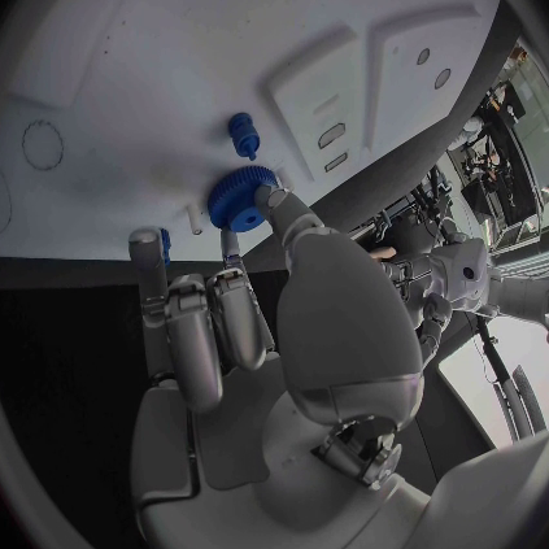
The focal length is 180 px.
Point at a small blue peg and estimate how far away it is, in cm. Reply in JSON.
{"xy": [243, 134], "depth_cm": 7.9}
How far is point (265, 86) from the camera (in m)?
0.072
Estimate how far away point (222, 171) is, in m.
0.112
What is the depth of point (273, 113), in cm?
8.9
